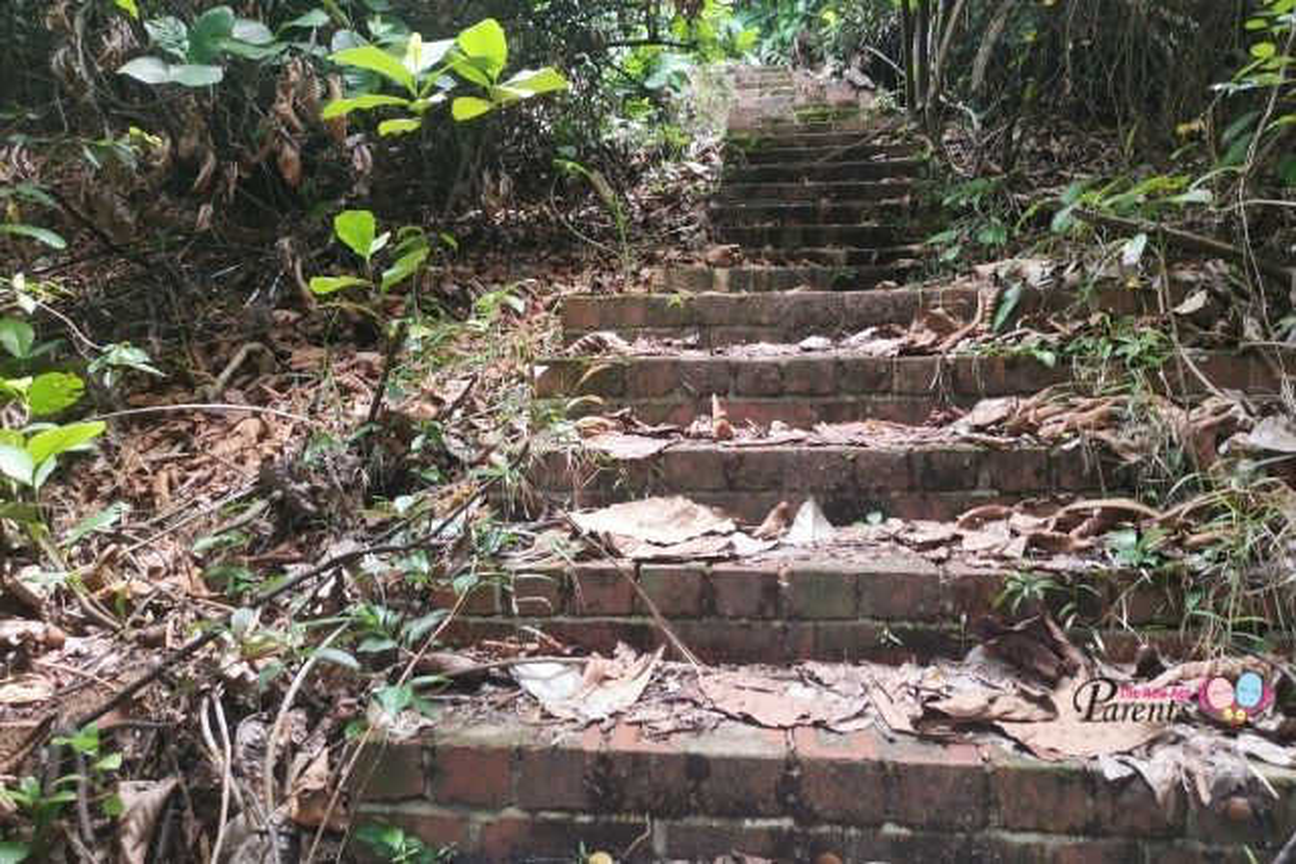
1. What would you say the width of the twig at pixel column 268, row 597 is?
1.0 cm.
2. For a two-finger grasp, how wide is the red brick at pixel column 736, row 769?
10.3 cm.
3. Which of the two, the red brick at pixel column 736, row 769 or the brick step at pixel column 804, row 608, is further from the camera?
The brick step.
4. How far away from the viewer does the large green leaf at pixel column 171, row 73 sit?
157.9 cm.
